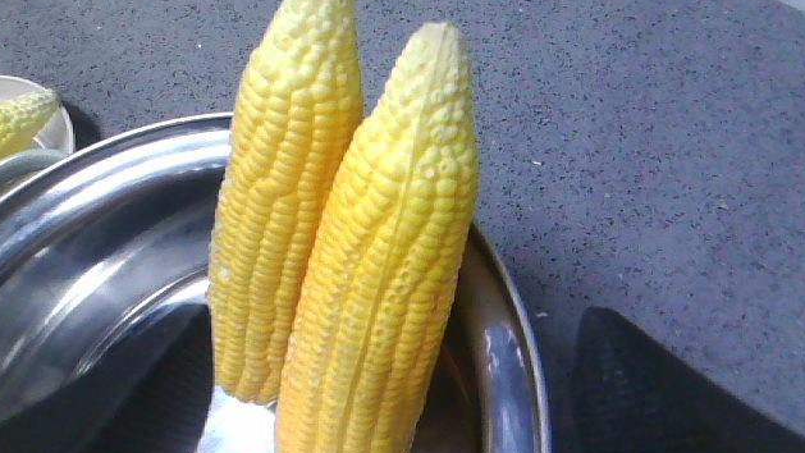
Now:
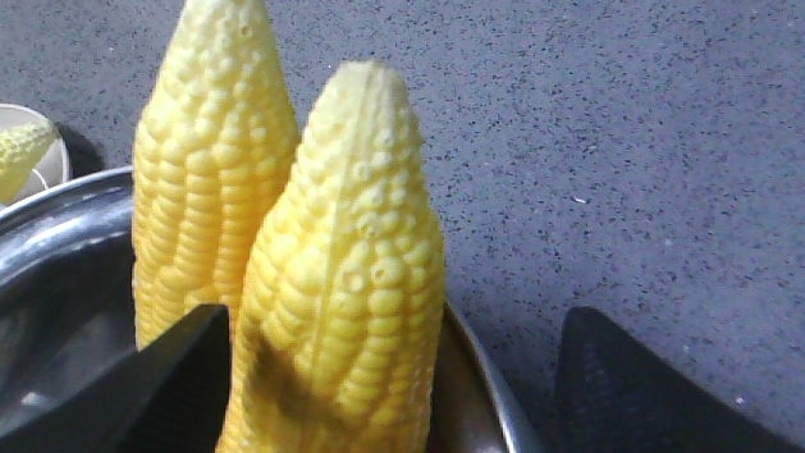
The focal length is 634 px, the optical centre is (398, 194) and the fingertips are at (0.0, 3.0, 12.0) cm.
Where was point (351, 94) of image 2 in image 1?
[432, 43]
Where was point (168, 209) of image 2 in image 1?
[272, 132]
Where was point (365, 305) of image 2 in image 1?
[434, 188]
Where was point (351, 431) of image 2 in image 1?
[412, 283]
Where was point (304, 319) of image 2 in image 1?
[391, 199]
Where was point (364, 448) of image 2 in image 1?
[419, 297]
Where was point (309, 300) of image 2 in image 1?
[396, 184]
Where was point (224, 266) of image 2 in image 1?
[307, 178]
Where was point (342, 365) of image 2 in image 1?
[414, 232]
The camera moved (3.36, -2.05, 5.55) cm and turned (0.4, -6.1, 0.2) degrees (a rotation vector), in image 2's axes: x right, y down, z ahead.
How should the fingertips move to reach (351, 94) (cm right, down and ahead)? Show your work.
Same point in image 1: (432, 43)
Lens distortion: small
Without the rotation = (432, 43) rotated by (-0.4, 6.1, -0.2) degrees = (500, 46)
Parallax in x = 500 - 351 = 149 px
Pixels from centre = 500 - 398 = 102 px
Depth = (focal length * move right - pixels from centre * move ahead) / parallax = (634 * 3.36 - 102 * 5.55) / 149 = (2130.24 - 566.1) / 149 = 1564.14 / 149 = 10.5 cm
Right of the camera = (x - centre x) * depth / focal length = (351 - 398) * 10.5 / 634 = -0.8 cm
Down from the camera = (y - centre y) * depth / focal length = (94 - 194) * 10.5 / 634 = -1.7 cm
Offset = (right, down, depth) - fingertips = (-0.8, -1.7, 10.5) - (0.0, 3.0, 12.0) = (-0.8, -4.7, -1.5) cm
Would the fingertips close on that exact spot? no
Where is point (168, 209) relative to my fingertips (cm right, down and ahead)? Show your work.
Same point in image 1: (272, 132)
Lens distortion: small
Without the rotation = (272, 132) rotated by (-0.4, 6.1, -0.2) degrees = (341, 138)
Parallax in x = 341 - 168 = 173 px
Pixels from centre = 341 - 398 = -57 px
Depth = (focal length * move right - pixels from centre * move ahead) / parallax = (634 * 3.36 - (-57) * 5.55) / 173 = (2130.24 - (-316.35)) / 173 = 2446.59 / 173 = 14.1 cm
Right of the camera = (x - centre x) * depth / focal length = (168 - 398) * 14.1 / 634 = -5.1 cm
Down from the camera = (y - centre y) * depth / focal length = (209 - 194) * 14.1 / 634 = 0.3 cm
Offset = (right, down, depth) - fingertips = (-5.1, 0.3, 14.1) - (0.0, 3.0, 12.0) = (-5.1, -2.7, 2.1) cm
Would the fingertips close on that exact spot? no
